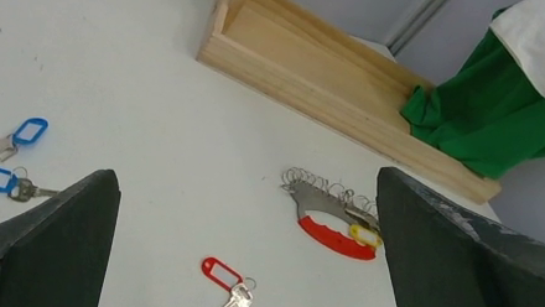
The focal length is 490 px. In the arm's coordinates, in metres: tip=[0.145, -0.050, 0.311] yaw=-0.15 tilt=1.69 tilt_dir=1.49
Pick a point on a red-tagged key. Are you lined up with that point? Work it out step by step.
Red-tagged key: at (216, 270)
Where the gripper would land, going straight down: below the image
Offset right in the image ≈ 0.134 m
Offset up in the image ≈ 0.157 m
Image right, in the arm's axes = (cos(yaw), sin(yaw)) = (cos(-0.15), sin(-0.15)) = (0.989, -0.149)
Image up, in the arm's axes = (-sin(yaw), cos(yaw)) = (0.149, 0.989)
Move = offset right · image right + offset up · image up = 0.134 · (0.989, -0.149) + 0.157 · (0.149, 0.989) = (0.156, 0.135) m
Target = tip + move = (0.145, -0.050) + (0.156, 0.135) = (0.301, 0.085) m
Distance to move = √(0.156² + 0.135²) = 0.206 m
Lined up (within 0.02 m)? 0.206 ≥ 0.02, so no
